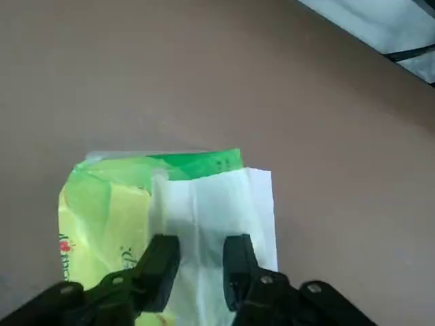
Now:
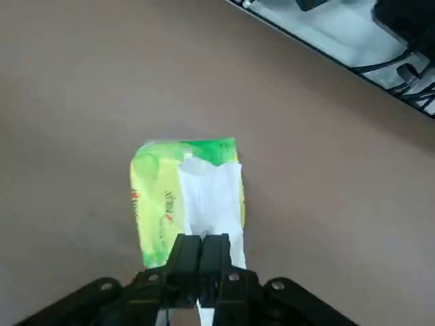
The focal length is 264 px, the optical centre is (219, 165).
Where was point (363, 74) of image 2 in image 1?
[401, 62]
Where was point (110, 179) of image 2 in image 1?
[33, 218]
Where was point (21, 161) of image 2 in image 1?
out of view
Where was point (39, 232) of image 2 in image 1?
out of view
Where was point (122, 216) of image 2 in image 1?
[52, 280]
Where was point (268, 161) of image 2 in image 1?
[283, 183]
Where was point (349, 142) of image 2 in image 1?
[390, 153]
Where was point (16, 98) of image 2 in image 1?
out of view
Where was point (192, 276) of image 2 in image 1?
on the gripper
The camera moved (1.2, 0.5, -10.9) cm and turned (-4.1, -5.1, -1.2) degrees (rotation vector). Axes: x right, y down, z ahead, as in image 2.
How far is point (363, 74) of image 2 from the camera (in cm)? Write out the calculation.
In image 1: (401, 62)
Lens distortion: small
Corrected for the turn = (401, 62) rotated by (4.1, 5.1, 1.2) degrees = (448, 36)
Parallax in x = 448 - 363 = 85 px
Pixels from centre = 448 - 219 = 229 px
Depth = (focal length × move right - pixels from centre × move ahead) / parallax = (264 × 1.2 - 229 × (-10.9)) / 85 = (316.8 - (-2496.1)) / 85 = 2812.9 / 85 = 33.1 cm
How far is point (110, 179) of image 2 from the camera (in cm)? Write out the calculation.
In image 1: (33, 218)
Lens distortion: small
Corrected for the turn = (33, 218) rotated by (4.1, 5.1, 1.2) degrees = (67, 193)
Parallax in x = 67 - 110 = -43 px
Pixels from centre = 67 - 219 = -152 px
Depth = (focal length × move right - pixels from centre × move ahead) / parallax = (264 × 1.2 - (-152) × (-10.9)) / (-43) = (316.8 - 1656.8) / (-43) = -1340 / (-43) = 31.2 cm
